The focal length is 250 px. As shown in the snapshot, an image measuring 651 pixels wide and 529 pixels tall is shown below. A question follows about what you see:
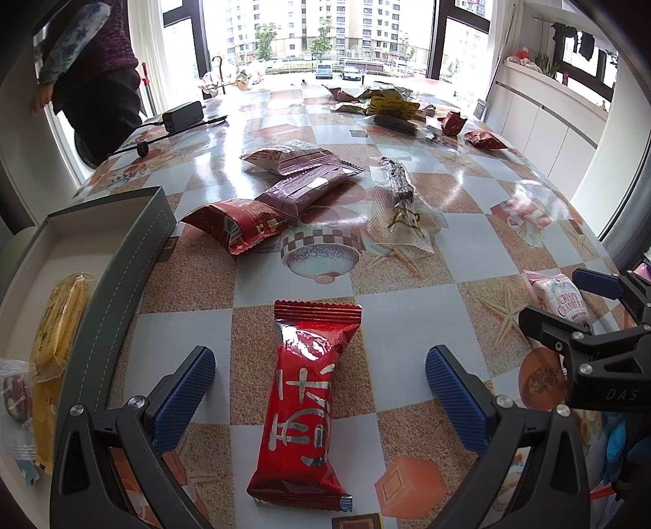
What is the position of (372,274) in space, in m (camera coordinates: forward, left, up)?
(0.141, -0.030, 0.002)

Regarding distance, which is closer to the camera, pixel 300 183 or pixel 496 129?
pixel 300 183

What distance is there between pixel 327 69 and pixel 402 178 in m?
3.11

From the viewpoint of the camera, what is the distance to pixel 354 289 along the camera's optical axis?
0.444ft

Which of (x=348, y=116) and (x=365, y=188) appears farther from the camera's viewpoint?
(x=348, y=116)

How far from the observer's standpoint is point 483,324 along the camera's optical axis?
0.394 feet

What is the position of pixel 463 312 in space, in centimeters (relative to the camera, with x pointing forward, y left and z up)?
(12.5, -8.2, -2.0)

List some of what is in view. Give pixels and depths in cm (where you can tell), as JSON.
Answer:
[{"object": "yellow packet", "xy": [58, 321]}, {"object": "checked tablecloth", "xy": [407, 309], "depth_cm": 12.8}, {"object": "grey box", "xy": [121, 260], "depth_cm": 11.3}, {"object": "red foil snack packet", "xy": [303, 402], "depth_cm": 8.2}]

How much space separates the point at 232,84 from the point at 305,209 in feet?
5.26

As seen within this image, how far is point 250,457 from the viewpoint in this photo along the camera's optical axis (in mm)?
84

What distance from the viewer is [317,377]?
88 millimetres

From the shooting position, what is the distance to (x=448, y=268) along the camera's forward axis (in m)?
0.14

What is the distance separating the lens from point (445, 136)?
0.939 feet

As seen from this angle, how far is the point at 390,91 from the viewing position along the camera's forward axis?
354mm

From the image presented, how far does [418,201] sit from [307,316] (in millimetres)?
113

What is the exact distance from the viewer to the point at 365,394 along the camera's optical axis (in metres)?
0.10

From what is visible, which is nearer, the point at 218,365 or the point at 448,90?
the point at 218,365

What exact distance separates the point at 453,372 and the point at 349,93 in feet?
1.55
